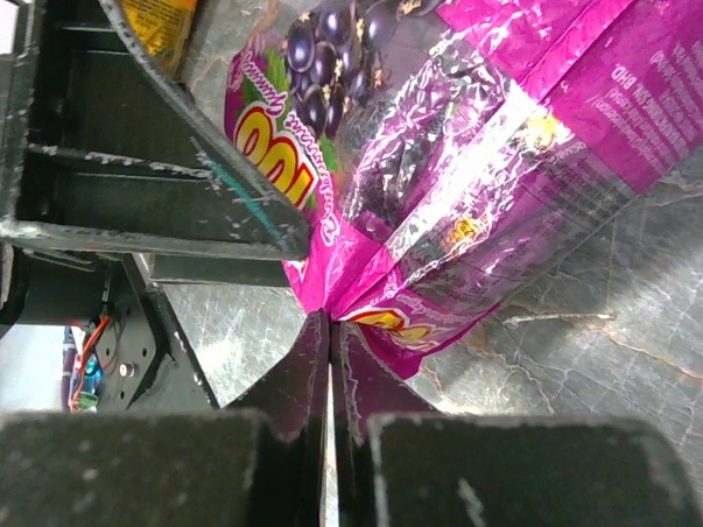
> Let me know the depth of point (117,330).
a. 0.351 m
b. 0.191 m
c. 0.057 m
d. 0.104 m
a
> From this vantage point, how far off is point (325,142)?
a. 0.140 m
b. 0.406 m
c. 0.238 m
a
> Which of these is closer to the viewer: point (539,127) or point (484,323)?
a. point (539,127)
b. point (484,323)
a
